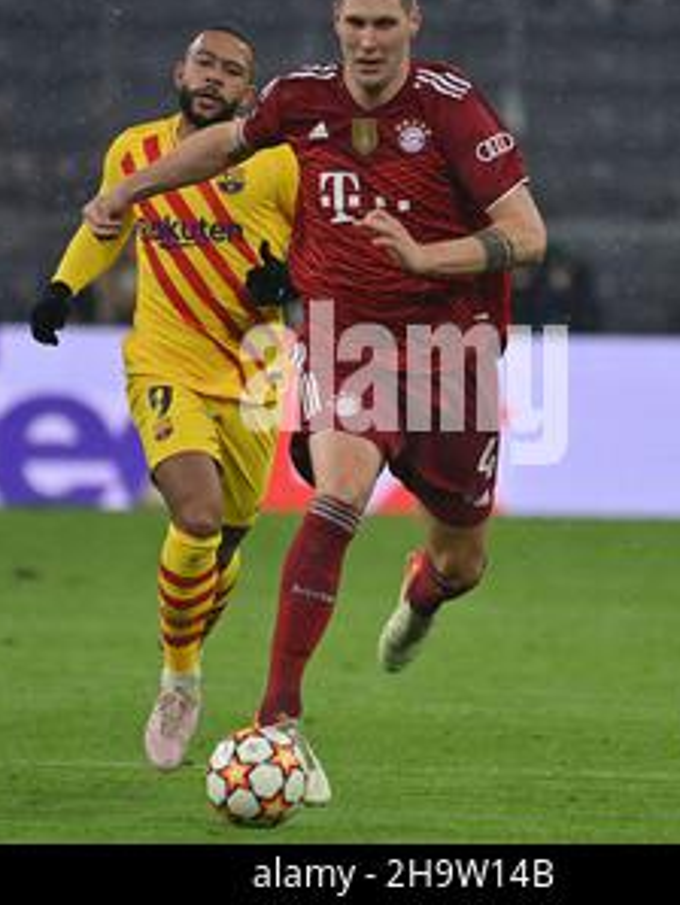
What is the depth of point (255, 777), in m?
16.453
